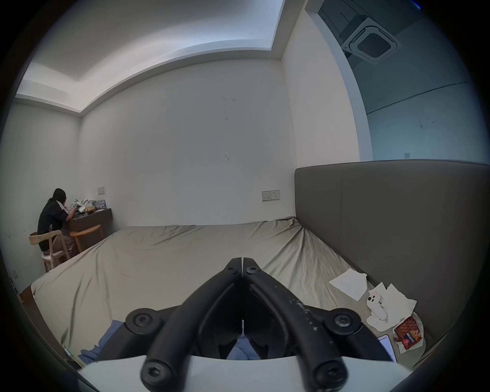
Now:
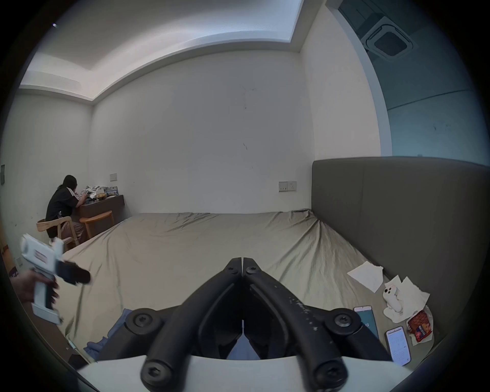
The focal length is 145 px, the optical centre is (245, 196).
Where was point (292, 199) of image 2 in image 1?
[276, 207]
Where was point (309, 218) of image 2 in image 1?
[293, 226]
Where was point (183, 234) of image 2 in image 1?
[168, 247]
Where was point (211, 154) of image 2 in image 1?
[194, 167]
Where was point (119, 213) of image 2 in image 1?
[107, 227]
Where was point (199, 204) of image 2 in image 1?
[185, 216]
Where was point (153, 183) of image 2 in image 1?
[139, 197]
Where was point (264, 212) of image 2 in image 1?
[248, 222]
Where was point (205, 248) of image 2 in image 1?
[189, 261]
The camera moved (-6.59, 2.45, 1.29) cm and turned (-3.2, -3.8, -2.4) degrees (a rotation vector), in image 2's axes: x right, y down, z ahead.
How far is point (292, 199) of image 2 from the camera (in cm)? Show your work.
In image 1: (276, 207)
Lens distortion: small
With the camera's turn undone = (276, 207) rotated by (3.2, 3.8, 2.4) degrees = (286, 201)
Disparity in x = 286 - 292 = -6 px, too small to triangulate
Depth by eye ≈ 137.3 cm
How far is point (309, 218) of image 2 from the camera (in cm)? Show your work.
In image 1: (293, 226)
Lens distortion: small
With the camera's turn undone = (293, 226) rotated by (3.2, 3.8, 2.4) degrees = (302, 220)
Disparity in x = 302 - 309 = -7 px, too small to triangulate
Depth by eye ≈ 115.7 cm
